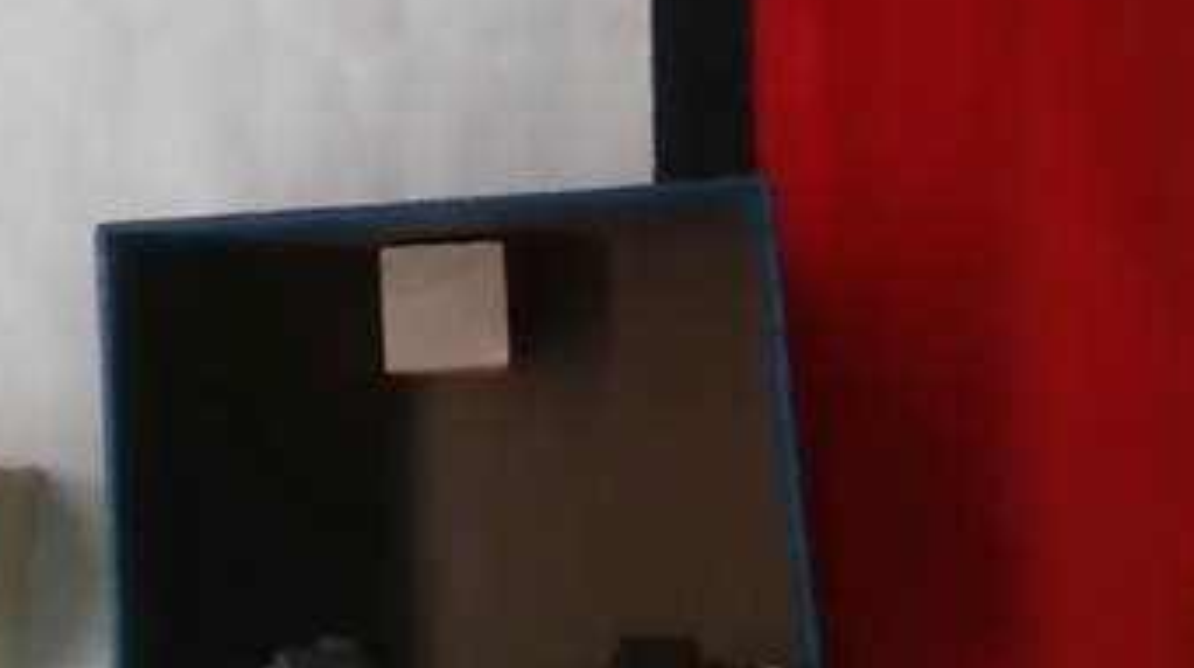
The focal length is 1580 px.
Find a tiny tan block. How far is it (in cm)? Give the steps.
Location: (442, 274)
Edges: (441, 247), (448, 373)
Span in the image = √((448 - 441)² + (373 - 247)²) = 126 px
Physical span ≈ 3.0 cm
Depth = focal length × physical span / span in the image = 1580 × 3.0 / 126 = 37.6 cm
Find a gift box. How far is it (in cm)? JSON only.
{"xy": [418, 484], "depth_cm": 39.4}
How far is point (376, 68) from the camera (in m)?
0.412
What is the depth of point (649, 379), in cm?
40.0
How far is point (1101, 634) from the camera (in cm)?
39.5
